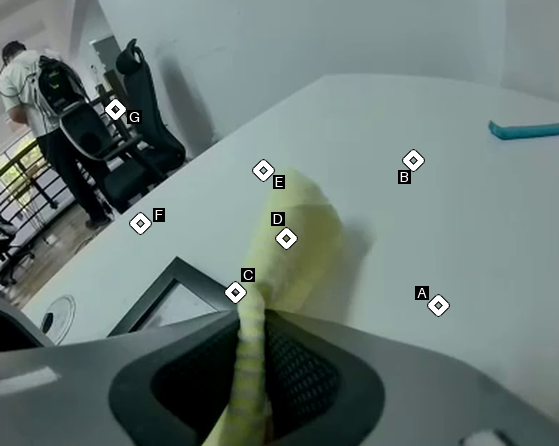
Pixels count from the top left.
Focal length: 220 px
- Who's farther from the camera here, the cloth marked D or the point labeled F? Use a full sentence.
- When the cloth marked D and the point labeled F are compared by camera distance, the farther is the point labeled F.
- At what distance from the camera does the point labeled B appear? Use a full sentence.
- The point labeled B lies at roughly 193 mm from the camera.
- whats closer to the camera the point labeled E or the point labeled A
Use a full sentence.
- Measured from the camera, the closer of the point labeled E and the point labeled A is the point labeled A.
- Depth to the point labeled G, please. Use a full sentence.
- The point labeled G has a depth from the camera of 2517 mm.
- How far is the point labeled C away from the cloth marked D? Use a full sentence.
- Measured in 3D, the distance from the point labeled C to the cloth marked D is 51 mm.
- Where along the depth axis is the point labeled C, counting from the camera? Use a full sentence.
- Relative to the camera, the point labeled C sits at a depth of 135 mm.
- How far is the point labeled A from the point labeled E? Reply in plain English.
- Straight-line distance, the point labeled A to the point labeled E: 199 mm.
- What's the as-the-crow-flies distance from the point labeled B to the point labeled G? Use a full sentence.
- The distance separating the point labeled B and the point labeled G is roughly 3937 mm.
